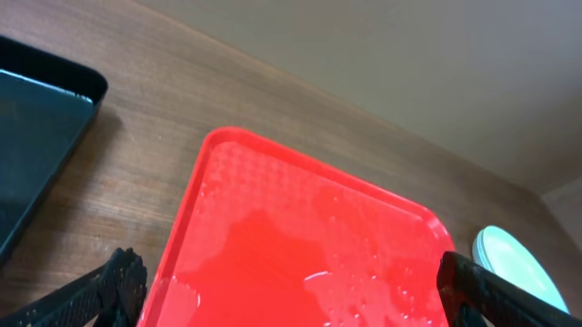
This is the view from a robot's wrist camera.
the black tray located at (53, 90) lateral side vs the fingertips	left
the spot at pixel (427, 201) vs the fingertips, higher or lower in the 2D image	higher
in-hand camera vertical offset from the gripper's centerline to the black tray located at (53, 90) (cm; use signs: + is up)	1
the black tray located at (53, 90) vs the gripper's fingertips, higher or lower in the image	higher
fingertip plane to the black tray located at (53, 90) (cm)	23
